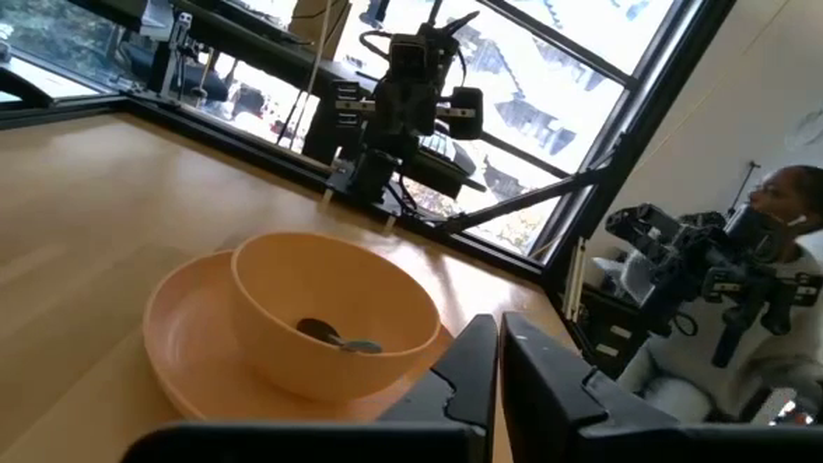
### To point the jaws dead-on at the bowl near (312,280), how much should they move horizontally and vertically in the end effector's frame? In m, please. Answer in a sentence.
It's 0.128 m left and 0.093 m down in the gripper's frame.

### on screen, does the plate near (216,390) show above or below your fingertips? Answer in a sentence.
The plate near (216,390) appears below the fingertips in the picture.

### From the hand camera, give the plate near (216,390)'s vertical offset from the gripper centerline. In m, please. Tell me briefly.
Offset is 0.117 m down.

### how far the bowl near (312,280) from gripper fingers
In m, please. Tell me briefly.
Distance is 0.297 m.

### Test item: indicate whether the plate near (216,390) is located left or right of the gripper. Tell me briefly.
My answer: left.

